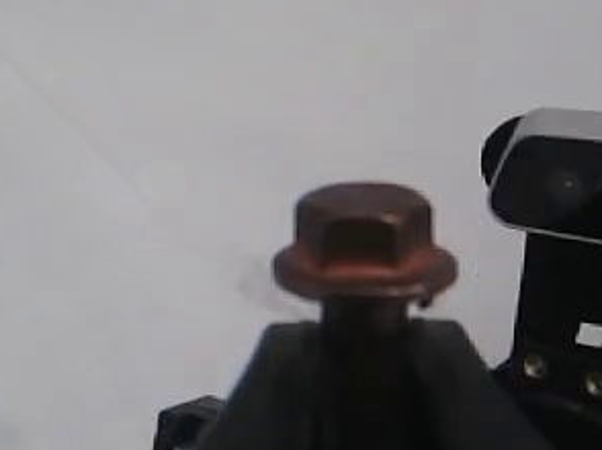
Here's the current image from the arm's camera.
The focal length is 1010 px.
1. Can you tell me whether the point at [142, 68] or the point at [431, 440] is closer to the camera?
the point at [431, 440]
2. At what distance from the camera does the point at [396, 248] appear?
10.5 centimeters
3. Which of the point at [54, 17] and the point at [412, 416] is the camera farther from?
the point at [54, 17]
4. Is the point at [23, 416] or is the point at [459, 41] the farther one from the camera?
the point at [459, 41]
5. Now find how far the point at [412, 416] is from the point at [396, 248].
1.7 centimeters
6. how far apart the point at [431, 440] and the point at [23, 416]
44.6 centimeters
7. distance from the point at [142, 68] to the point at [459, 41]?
20.0 centimeters
